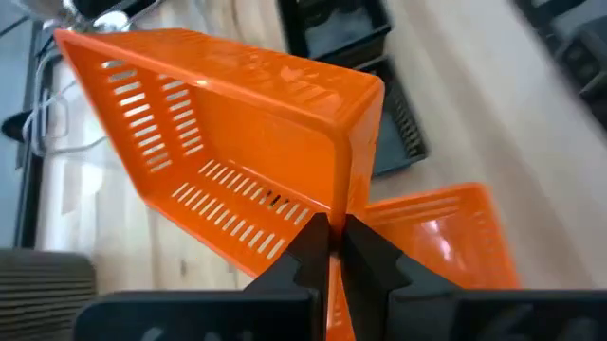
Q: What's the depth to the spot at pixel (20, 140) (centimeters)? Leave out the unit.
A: 54.8
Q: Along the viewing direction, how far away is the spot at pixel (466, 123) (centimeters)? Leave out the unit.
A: 31.7
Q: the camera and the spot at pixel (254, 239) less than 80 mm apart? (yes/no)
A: No
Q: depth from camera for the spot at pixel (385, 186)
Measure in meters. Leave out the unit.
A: 0.324
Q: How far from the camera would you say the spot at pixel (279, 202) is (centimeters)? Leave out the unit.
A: 18.5
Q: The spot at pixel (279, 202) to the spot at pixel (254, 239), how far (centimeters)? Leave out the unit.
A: 2.8
